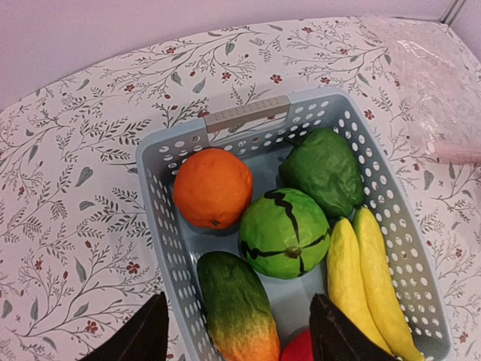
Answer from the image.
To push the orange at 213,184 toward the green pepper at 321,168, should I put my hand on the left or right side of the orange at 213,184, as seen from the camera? left
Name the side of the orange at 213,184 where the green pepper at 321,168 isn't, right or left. left
